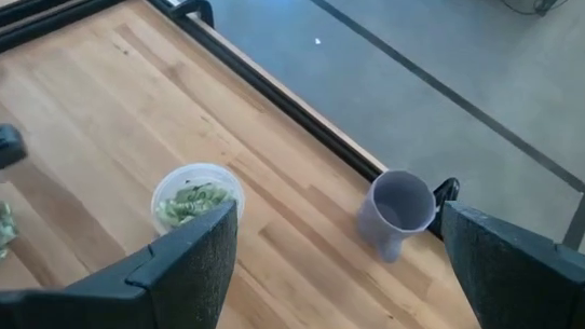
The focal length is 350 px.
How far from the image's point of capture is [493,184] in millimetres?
1609

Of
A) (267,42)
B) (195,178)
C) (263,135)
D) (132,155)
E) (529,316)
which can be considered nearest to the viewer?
(529,316)

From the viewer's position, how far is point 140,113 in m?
0.572

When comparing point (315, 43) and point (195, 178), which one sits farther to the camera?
point (315, 43)

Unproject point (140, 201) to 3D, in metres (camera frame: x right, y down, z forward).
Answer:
(-0.211, 0.051, 0.503)

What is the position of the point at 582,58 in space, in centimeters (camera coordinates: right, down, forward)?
(193.5, -70.6, 219.5)

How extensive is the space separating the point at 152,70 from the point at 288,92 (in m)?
0.239

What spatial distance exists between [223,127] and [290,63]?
1.330 meters

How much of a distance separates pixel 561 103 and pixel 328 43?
4.675 ft

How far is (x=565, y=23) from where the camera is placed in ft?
7.770

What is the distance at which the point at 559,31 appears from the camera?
2.303 meters

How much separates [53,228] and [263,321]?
29.8 centimetres

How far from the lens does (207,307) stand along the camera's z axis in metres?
0.085

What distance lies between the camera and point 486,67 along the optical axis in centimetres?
202.3

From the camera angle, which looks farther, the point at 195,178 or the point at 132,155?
the point at 132,155

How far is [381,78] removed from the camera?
185.7cm

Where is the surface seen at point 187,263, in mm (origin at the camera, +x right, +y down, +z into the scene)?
(-22, 20, 74)

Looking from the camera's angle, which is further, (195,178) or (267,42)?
(267,42)

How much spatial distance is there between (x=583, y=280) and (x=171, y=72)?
2.119 feet

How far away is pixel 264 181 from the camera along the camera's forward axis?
1.779 ft

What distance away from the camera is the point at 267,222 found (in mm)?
513

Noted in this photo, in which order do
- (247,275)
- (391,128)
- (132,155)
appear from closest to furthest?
1. (247,275)
2. (132,155)
3. (391,128)

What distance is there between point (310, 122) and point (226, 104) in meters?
0.147
